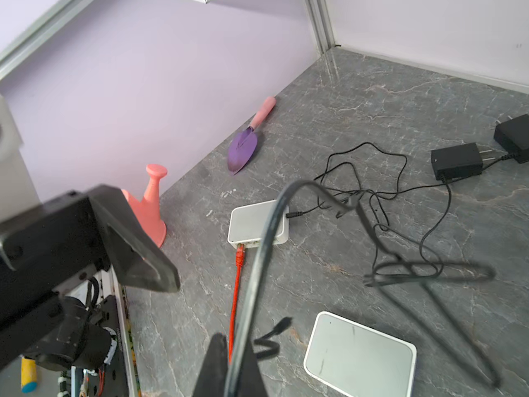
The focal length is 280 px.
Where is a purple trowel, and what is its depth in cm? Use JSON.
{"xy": [244, 143], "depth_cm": 62.0}
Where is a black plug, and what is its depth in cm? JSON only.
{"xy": [522, 136], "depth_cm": 34.3}
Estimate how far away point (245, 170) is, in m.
0.601
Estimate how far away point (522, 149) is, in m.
0.336
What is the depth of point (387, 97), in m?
0.521
